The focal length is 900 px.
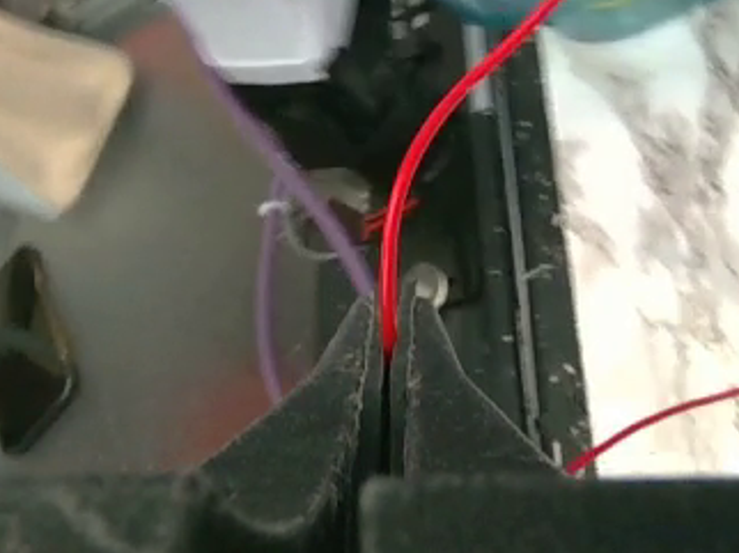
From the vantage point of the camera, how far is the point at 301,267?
0.550 m

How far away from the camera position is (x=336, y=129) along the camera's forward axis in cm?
42.3

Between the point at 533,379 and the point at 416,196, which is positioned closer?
the point at 533,379

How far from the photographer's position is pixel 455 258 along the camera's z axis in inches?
18.84

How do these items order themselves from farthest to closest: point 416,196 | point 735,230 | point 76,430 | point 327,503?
point 76,430
point 416,196
point 735,230
point 327,503

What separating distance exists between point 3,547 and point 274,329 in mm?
518

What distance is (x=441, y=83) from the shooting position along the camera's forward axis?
51.0 cm

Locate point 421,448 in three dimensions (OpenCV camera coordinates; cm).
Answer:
(0.5, 1.6, 8.6)

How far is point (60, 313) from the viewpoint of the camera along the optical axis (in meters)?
0.699

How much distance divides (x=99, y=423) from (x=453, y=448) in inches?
22.82

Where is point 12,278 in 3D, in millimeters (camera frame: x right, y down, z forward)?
(-286, 1, 748)

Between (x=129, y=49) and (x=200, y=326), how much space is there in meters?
0.291

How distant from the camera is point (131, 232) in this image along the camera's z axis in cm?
67.2

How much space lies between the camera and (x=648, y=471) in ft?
1.270

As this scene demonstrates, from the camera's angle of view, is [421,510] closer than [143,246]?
Yes

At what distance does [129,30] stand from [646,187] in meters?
0.508

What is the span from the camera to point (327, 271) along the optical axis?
21.15 inches

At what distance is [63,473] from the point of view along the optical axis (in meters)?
0.638

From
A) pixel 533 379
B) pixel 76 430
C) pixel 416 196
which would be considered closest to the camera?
pixel 533 379

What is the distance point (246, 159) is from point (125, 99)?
0.165 metres

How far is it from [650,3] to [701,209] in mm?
105

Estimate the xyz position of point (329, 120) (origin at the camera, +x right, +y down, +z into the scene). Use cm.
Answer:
(-1.8, -7.3, 41.6)
